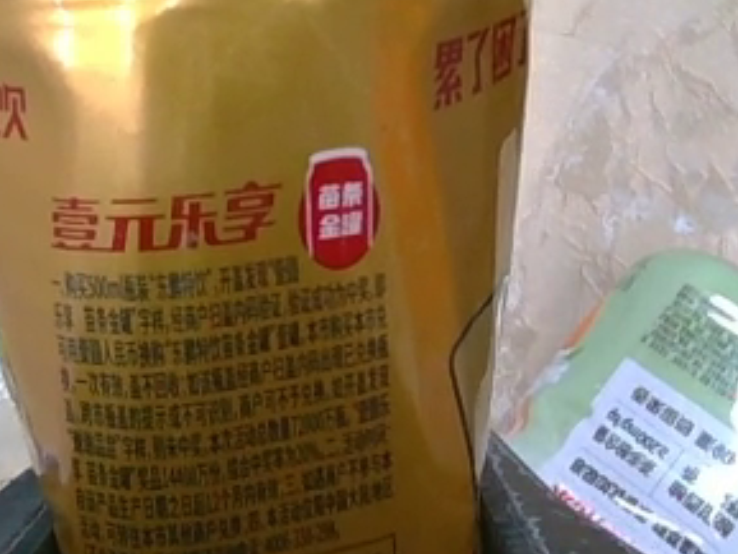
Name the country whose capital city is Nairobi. Nairobi is the capital of Kenya.
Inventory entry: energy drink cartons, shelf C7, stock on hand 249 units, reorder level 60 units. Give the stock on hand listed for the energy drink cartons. The stock on hand is 249 units.
depth from camera for the amber bottle at 254,248
(Unit: centimetres) Answer in JSON. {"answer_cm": 7.9}
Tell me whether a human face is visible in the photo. No, there is no human face visible in the photo.
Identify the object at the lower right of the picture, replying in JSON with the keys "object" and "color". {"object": "package with a printed label", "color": "green and white"}
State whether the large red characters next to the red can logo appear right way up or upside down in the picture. The large red characters appear right way up.
How far is the spot at pixel 563,34 from me, looking through this camera in centimetres? Answer in JSON. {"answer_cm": 42.2}
